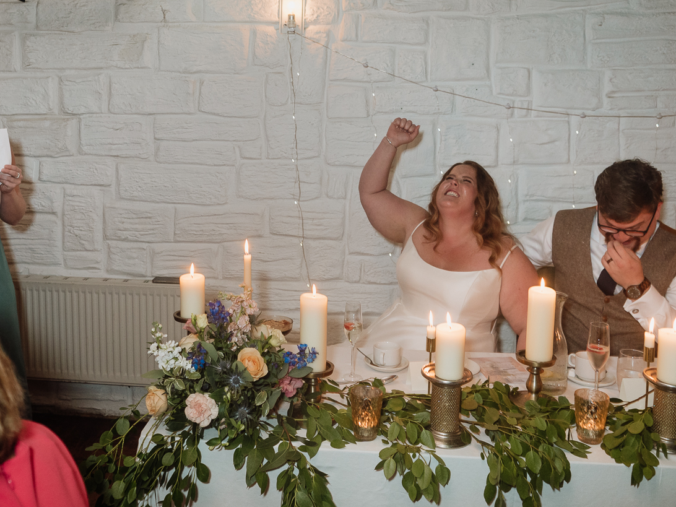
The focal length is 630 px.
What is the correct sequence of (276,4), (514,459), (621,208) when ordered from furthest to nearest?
(276,4)
(621,208)
(514,459)

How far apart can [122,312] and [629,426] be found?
7.35 ft

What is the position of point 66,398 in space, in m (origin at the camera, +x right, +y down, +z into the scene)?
(-1.33, 0.71, 3.13)

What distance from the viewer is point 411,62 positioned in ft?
9.05

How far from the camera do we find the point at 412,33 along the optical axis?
2739 millimetres

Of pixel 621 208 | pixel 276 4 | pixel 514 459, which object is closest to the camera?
pixel 514 459

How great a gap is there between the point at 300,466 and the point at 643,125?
2.22 metres

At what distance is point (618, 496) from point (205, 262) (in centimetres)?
205

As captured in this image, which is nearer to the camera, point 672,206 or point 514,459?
point 514,459

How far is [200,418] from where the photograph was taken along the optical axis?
134 cm

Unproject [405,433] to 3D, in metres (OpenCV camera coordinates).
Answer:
(0.15, 0.40, 1.43)

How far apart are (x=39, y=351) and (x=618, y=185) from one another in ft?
8.58

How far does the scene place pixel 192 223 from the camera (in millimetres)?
2947

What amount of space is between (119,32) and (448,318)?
227 cm

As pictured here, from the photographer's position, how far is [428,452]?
1.41m

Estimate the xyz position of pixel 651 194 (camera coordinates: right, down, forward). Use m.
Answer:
(1.09, -0.21, 2.19)

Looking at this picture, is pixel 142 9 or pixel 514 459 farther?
pixel 142 9

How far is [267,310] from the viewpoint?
118 inches

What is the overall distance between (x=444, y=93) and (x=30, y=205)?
2.01 m

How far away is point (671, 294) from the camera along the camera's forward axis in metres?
2.26

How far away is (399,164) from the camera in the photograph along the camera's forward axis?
2829 millimetres

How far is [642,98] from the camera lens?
2737 mm

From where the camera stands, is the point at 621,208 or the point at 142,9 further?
the point at 142,9
